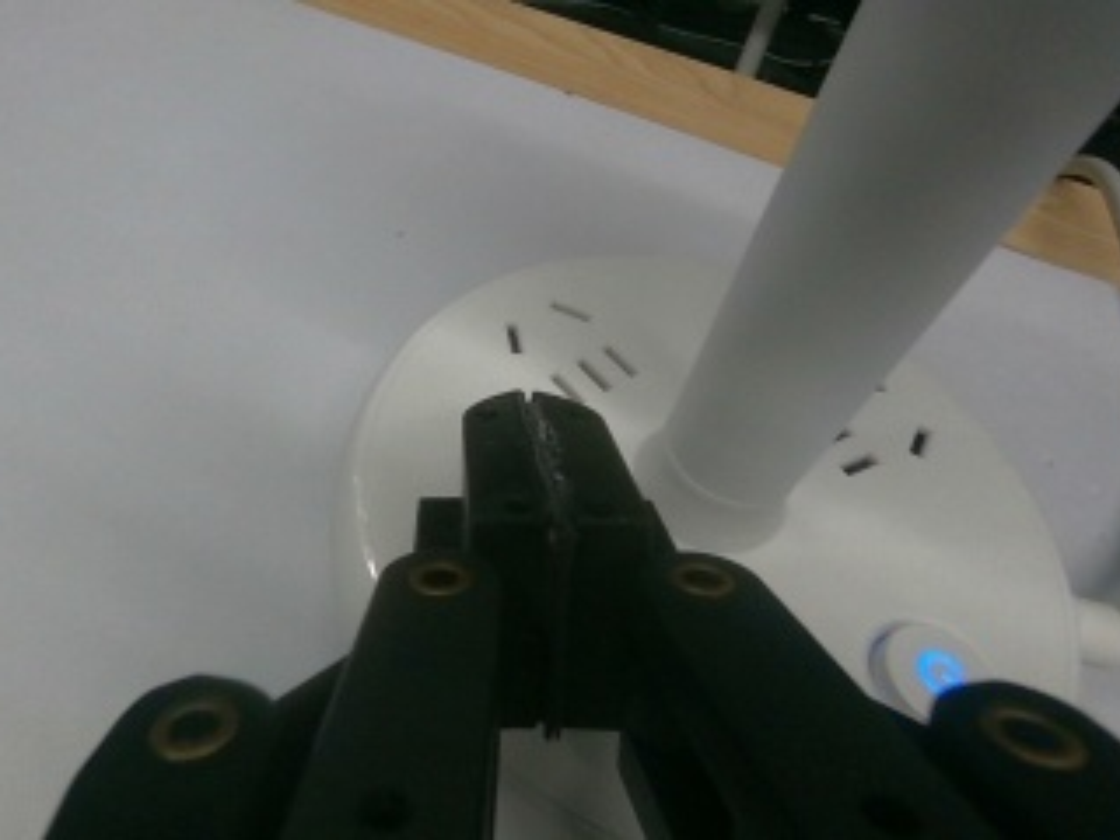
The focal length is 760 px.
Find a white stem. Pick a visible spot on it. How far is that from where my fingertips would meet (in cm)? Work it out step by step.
Where the fingertips would meet: pixel (510, 463), depth: about 11.2 cm
White stem: pixel (897, 211), depth: about 7.2 cm
Forward = object depth - fingertip depth = 7.2 - 11.2 = -4.0 cm
Right of the fingertips: about 3.4 cm
Down from the fingertips: about -2.6 cm
Straight-line distance = sqrt(forward^2 + right^2 + down^2) = sqrt((-4.0)^2 + 3.4^2 + (-2.6)^2) = 5.9 cm
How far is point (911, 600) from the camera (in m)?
0.112
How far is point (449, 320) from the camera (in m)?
0.142
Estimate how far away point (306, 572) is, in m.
0.140
